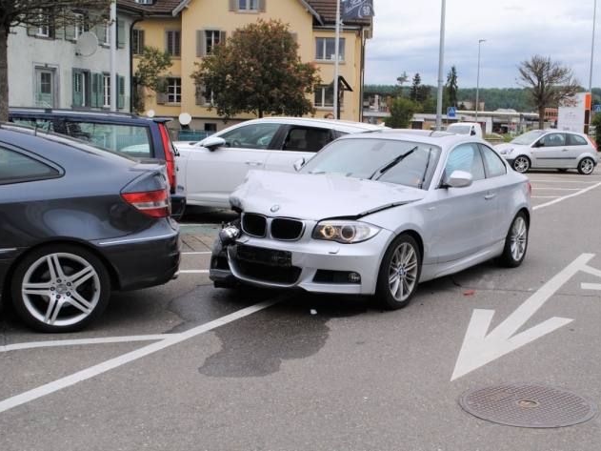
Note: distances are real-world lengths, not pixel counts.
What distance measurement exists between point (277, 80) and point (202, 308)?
132 feet

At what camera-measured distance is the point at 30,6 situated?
14370 millimetres

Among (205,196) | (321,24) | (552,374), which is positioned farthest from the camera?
(321,24)

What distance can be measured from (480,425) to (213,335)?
2.39 meters

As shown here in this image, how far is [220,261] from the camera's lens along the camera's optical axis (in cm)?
719

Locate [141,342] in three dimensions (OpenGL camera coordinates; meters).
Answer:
(-1.15, -0.85, -5.86)

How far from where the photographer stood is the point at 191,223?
12.4 meters

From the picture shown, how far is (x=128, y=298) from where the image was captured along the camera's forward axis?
23.8 ft

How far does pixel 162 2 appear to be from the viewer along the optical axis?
5224cm

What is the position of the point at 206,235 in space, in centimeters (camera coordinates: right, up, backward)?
(-132, -13, -1128)

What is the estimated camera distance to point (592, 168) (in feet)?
99.7

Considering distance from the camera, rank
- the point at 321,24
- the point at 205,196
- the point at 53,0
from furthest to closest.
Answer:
1. the point at 321,24
2. the point at 53,0
3. the point at 205,196

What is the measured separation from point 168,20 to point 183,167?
4189cm

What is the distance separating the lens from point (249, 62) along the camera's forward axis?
4530cm

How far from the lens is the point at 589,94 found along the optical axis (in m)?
48.1

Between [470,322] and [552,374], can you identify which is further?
[470,322]

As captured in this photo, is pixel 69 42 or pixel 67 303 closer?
pixel 67 303

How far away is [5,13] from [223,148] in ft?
17.2

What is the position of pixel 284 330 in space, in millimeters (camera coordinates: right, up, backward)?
(-126, -817, -6294)

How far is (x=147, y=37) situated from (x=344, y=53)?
12791mm

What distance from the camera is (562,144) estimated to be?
30105mm

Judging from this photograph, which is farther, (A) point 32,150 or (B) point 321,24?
(B) point 321,24

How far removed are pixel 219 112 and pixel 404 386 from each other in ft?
145
